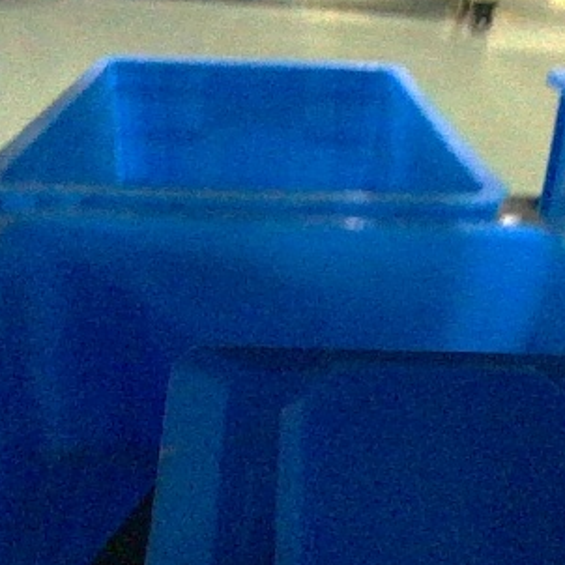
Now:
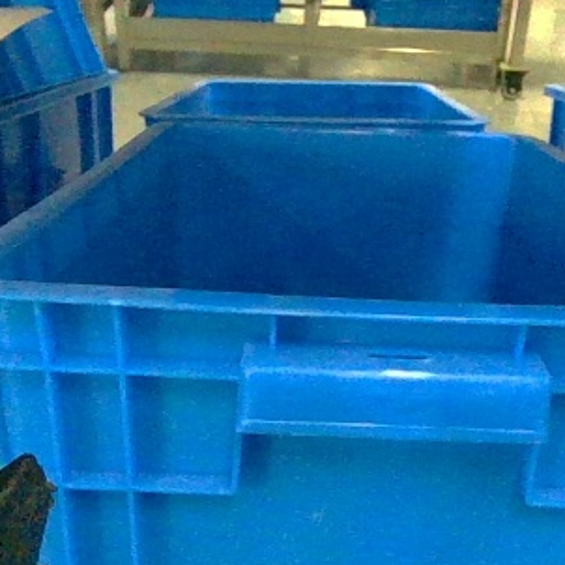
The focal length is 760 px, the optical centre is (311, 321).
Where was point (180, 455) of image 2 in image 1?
out of view
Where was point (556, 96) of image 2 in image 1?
[564, 91]
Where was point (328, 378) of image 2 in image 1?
out of view
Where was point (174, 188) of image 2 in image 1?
[25, 309]
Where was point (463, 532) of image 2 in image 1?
out of view
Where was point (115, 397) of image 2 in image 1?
out of view
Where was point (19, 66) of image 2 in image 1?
out of view
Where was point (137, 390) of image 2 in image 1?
out of view
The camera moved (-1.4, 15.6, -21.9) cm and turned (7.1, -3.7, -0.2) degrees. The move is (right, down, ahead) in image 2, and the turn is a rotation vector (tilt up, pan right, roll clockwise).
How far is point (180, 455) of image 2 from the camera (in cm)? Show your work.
Same point in image 1: out of view, so can't triangulate
Estimated depth ≈ 27.4 cm
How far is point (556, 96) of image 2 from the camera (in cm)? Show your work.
Same point in image 1: (564, 91)
Lens distortion: small
With the camera's turn undone = (564, 91) rotated by (-7.1, 3.7, 0.2) degrees = (612, 187)
Parallax in y = 187 − 96 = 91 px
Pixels from centre = 187 − 321 = -134 px
Depth = (focal length × move down − pixels from centre × move ahead) ÷ parallax = (760 × 15.6 − (-134) × (-21.9)) ÷ 91 = (11856 − 2934.6) ÷ 91 = 8921.4 ÷ 91 = 98.0 cm
